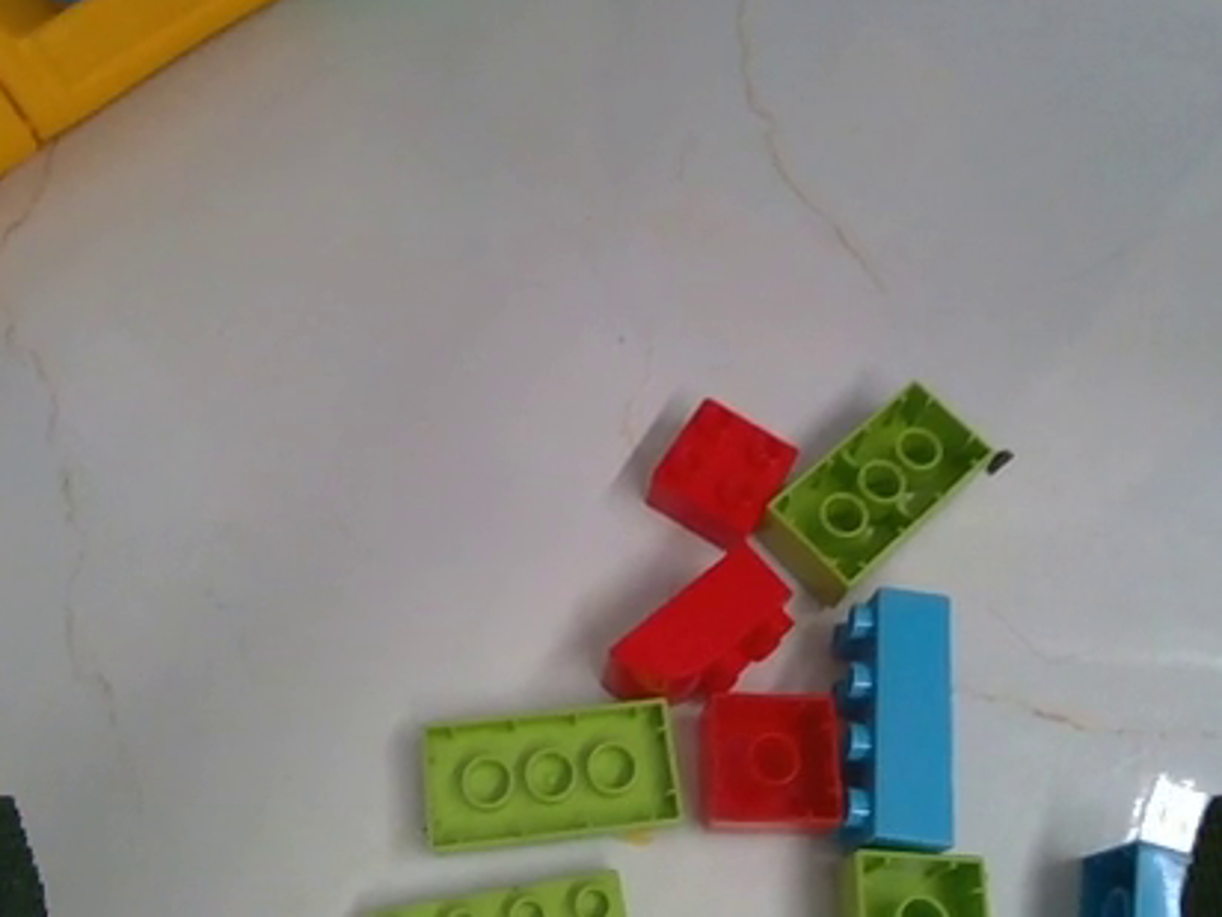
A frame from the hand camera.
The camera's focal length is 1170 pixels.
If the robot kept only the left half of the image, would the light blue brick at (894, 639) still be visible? no
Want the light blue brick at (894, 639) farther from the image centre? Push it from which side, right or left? left
